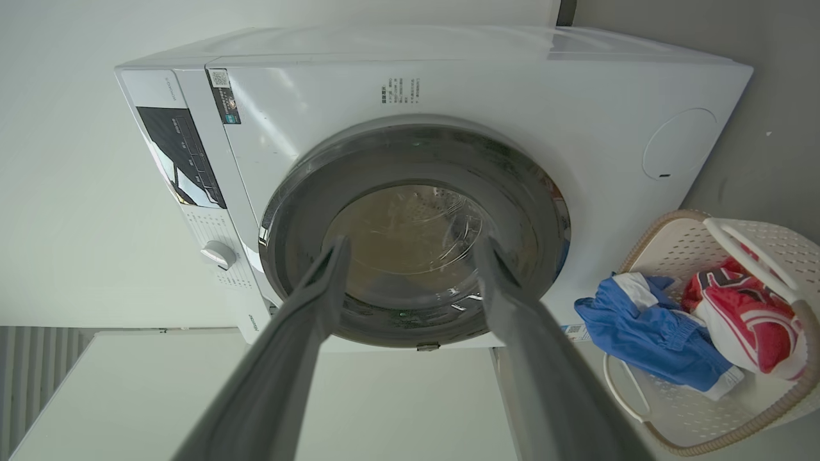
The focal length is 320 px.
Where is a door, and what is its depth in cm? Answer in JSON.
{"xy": [416, 231], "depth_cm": 57.4}
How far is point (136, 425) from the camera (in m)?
1.630
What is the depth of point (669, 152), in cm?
45.7
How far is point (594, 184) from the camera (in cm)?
48.3
